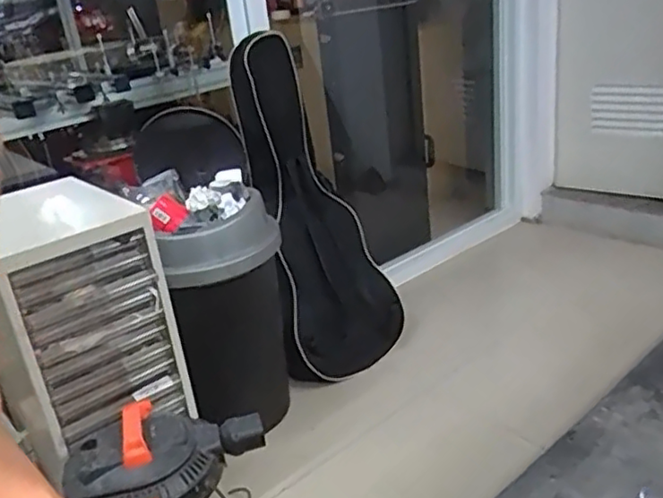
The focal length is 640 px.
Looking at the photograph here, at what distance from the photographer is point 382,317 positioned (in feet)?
6.39

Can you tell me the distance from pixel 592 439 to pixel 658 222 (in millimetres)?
2179

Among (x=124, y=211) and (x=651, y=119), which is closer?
(x=124, y=211)

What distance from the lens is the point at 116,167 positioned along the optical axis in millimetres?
1876

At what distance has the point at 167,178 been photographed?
1.63 m

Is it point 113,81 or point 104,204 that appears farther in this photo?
point 113,81

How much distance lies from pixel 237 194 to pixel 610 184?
1.70 m

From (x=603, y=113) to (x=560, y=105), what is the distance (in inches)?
10.83

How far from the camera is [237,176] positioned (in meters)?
1.62

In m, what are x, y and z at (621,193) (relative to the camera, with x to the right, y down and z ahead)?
(1.132, -0.215, 2.514)

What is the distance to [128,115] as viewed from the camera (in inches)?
72.38

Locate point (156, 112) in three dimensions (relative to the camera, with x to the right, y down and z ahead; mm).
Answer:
(-479, -374, 1760)

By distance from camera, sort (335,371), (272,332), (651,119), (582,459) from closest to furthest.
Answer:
(582,459) < (272,332) < (335,371) < (651,119)

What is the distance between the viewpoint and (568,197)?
2713mm

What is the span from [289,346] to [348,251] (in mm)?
351

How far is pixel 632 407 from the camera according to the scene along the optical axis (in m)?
0.45

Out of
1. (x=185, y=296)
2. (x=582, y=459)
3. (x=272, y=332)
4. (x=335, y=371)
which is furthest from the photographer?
(x=335, y=371)

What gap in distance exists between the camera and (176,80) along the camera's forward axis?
205.5 cm

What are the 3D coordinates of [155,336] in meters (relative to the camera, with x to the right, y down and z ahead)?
(-0.352, 0.175, 1.289)

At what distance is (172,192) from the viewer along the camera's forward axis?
1.62 metres

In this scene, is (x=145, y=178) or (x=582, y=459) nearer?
(x=582, y=459)

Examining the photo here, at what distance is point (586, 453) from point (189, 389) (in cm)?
104.6

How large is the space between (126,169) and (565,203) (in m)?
1.78
